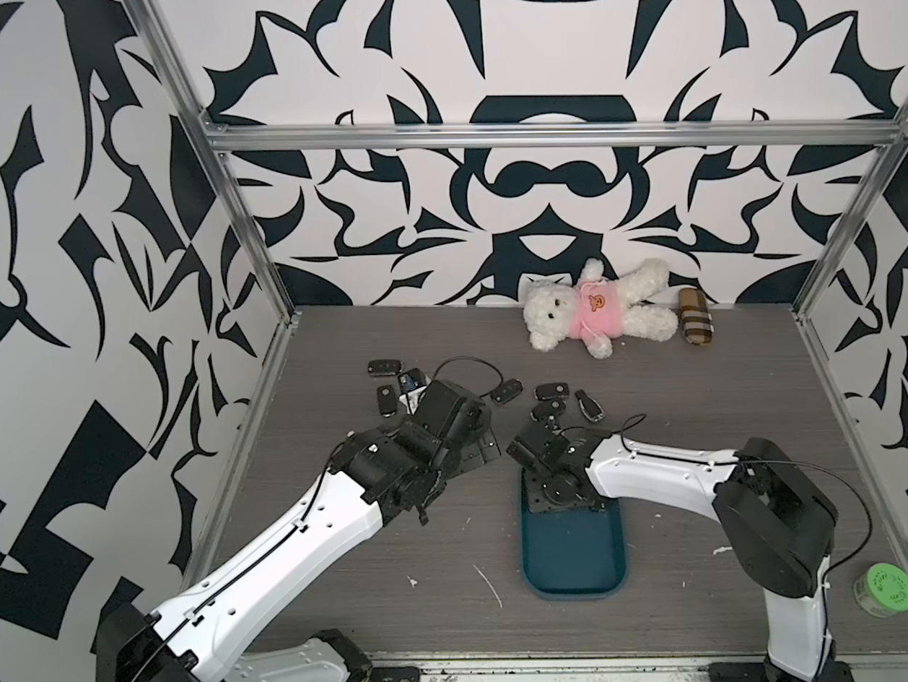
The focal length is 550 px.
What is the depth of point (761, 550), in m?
0.49
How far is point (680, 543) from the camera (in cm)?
89.8
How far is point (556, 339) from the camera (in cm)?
113.8
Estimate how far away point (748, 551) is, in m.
0.51
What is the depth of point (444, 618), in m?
0.82
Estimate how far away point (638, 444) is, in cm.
63.7
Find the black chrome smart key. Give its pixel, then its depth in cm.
(589, 405), 105.1 cm
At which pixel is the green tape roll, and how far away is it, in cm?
(883, 590), 80.5 cm
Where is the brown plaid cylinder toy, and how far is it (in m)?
(697, 323), 1.160 m
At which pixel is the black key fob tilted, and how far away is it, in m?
(504, 391), 1.063 m
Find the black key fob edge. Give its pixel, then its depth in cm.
(543, 392), 106.5 cm
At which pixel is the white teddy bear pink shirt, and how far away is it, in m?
(598, 310), 1.112 m
